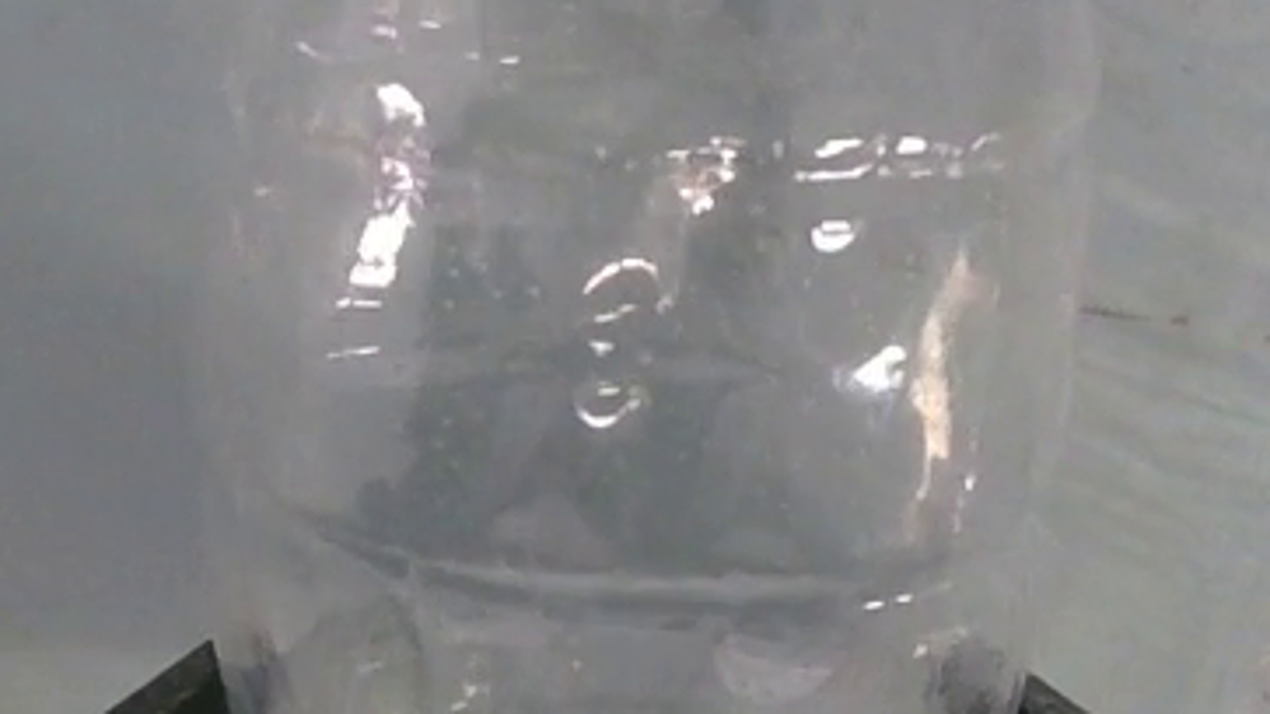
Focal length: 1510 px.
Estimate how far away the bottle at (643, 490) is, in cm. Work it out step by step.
Real size ≈ 8.1 cm
Endpoints: (215, 490), (1030, 490)
Size in pixels = 1030 - 215 = 815 px
Depth = focal length · real size / size in pixels = 1510 · 8.1 / 815 = 15.0 cm
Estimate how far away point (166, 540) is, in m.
0.151
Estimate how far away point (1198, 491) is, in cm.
15.2
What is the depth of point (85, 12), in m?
0.130
